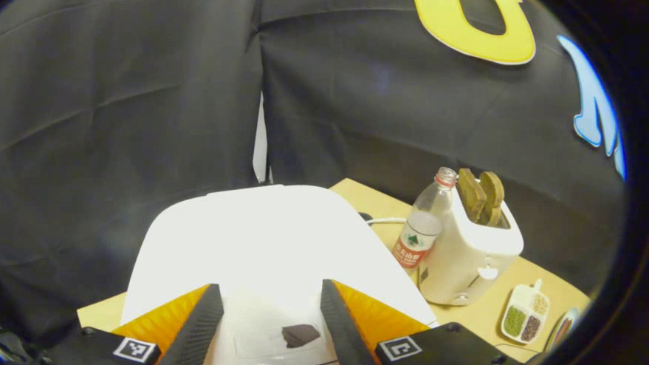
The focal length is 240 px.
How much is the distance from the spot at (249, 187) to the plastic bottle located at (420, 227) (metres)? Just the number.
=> 0.616
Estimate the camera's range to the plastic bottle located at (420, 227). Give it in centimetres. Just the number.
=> 36.7
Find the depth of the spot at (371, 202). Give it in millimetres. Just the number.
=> 667
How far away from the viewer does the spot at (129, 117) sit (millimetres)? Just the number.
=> 438
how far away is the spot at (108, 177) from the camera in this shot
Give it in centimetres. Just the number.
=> 44.2
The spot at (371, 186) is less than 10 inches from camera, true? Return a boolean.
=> false
